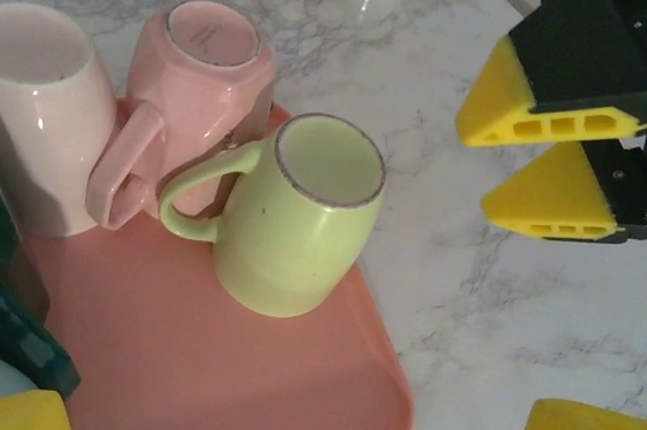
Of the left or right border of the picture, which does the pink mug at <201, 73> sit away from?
right
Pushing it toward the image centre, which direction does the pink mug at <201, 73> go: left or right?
right
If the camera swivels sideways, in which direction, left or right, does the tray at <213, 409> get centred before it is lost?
left
